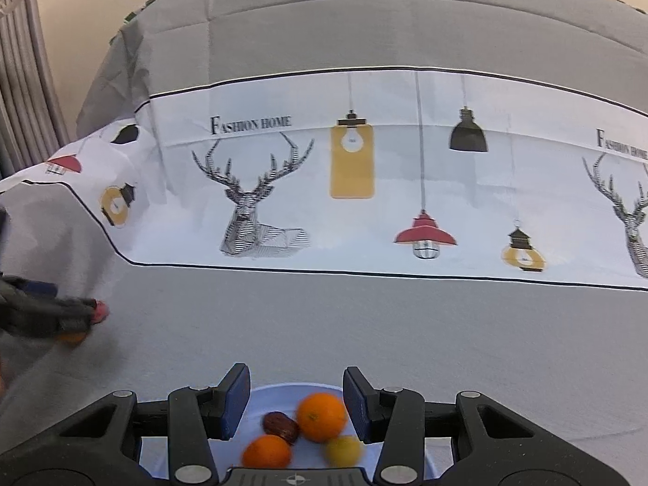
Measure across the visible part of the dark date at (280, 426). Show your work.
Real span: about 3.1 cm
Endpoints: (262, 418), (300, 435)
Span in pixels = sqrt((300 - 262)^2 + (435 - 418)^2) = 42 px
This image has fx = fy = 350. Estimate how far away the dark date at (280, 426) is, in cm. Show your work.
Depth = focal length * real span / span in pixels = 350 * 3.1 / 42 = 25.8 cm
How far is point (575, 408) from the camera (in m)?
0.224
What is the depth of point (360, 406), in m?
0.099
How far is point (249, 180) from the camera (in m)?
0.513
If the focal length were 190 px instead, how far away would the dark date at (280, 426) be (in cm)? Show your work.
Depth = focal length * real span / span in pixels = 190 * 3.1 / 42 = 14.0 cm
